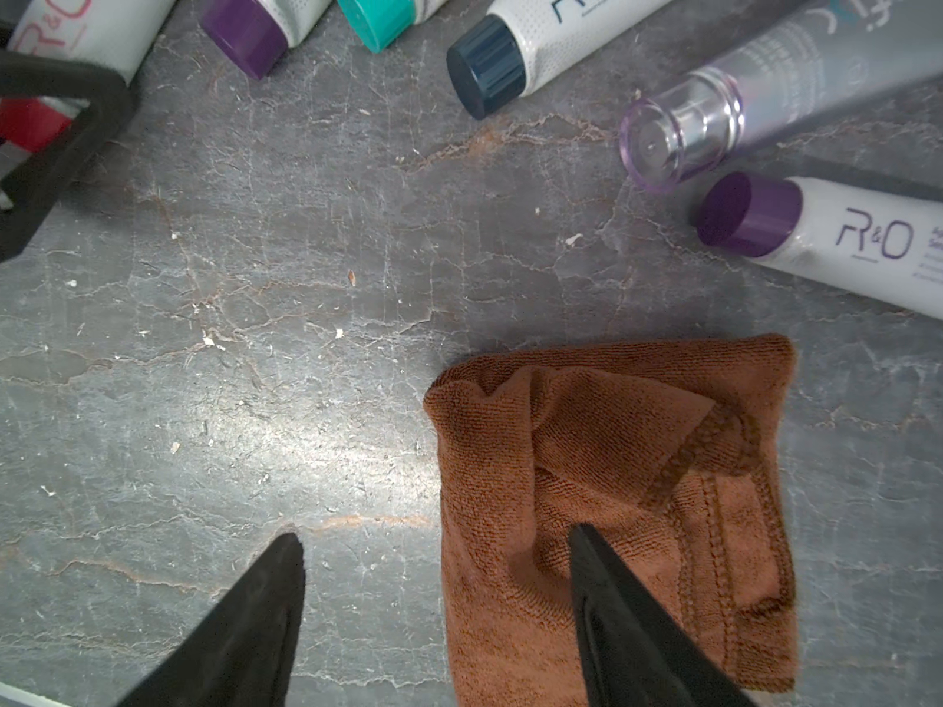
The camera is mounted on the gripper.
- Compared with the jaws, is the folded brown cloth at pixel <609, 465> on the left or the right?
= right
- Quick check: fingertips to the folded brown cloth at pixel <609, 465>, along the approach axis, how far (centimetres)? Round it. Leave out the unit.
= 5
